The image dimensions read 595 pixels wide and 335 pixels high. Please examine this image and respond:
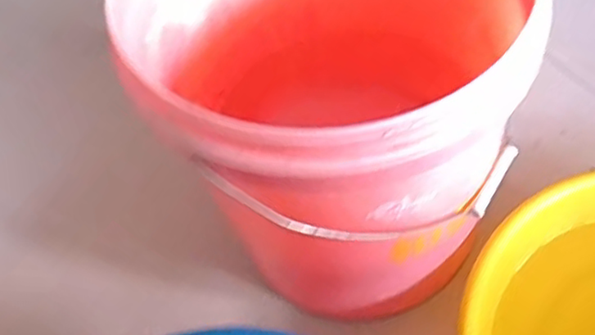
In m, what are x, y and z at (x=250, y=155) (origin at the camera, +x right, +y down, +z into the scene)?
(-0.026, -0.008, 0.394)

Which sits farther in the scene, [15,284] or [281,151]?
[15,284]

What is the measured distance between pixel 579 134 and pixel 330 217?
439 mm

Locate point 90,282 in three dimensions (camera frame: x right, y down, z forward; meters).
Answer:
(-0.222, 0.123, 0.769)

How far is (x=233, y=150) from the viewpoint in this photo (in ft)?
1.293

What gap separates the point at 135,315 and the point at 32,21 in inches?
19.71

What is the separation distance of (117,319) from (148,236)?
0.095m

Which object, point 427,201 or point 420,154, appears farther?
point 427,201

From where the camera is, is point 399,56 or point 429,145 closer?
point 429,145

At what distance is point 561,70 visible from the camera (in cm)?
79.4

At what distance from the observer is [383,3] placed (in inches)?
25.83

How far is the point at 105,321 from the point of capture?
742mm

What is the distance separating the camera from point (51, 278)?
77.8 cm

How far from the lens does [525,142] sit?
757 millimetres

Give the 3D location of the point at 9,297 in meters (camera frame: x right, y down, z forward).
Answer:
(-0.305, 0.138, 0.772)

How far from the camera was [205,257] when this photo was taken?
2.455 ft

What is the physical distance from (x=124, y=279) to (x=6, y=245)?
0.510 ft

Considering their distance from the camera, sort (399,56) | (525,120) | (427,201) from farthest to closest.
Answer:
(525,120) → (399,56) → (427,201)

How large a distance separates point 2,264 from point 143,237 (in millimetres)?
158

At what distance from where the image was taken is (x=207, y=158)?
1.341 feet

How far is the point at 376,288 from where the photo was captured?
591 millimetres

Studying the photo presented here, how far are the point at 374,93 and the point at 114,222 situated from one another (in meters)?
0.335

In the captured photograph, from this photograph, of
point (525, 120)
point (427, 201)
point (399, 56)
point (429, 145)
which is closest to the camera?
point (429, 145)
